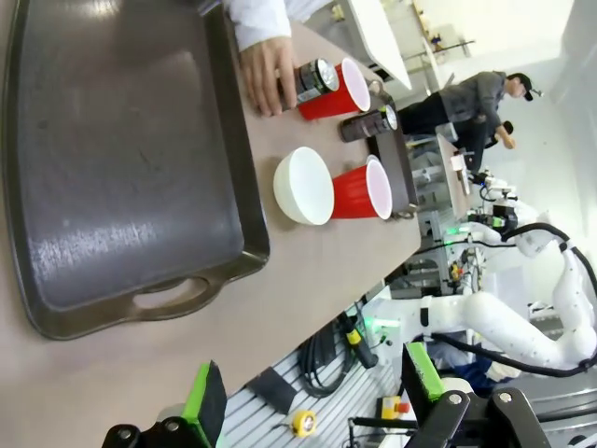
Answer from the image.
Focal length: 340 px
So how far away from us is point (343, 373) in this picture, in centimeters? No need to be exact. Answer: It's 86cm away.
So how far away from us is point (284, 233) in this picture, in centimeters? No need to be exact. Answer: It's 50cm away.
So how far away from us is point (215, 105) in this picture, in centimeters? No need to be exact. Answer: It's 41cm away.
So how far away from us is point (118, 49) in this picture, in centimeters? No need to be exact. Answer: It's 30cm away.
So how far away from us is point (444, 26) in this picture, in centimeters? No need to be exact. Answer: It's 323cm away.
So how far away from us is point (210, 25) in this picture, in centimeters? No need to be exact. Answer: It's 41cm away.
